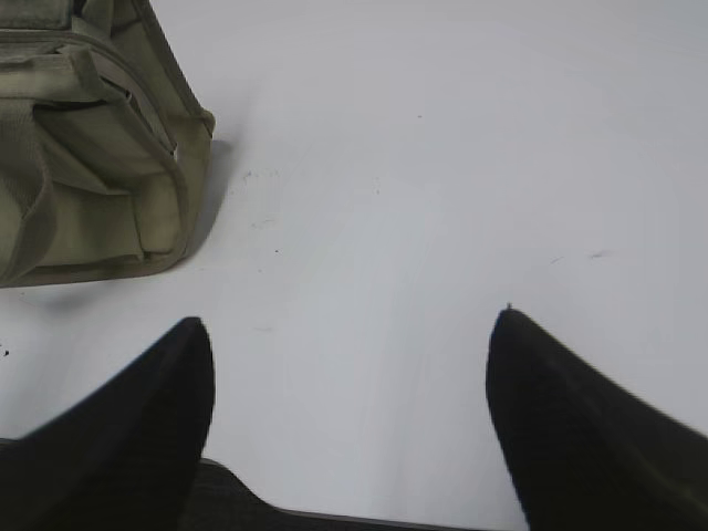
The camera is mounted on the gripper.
- Give the pixel coordinates of the bag.
= (90, 145)
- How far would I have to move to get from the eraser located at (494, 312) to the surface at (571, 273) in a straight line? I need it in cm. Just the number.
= not in the image
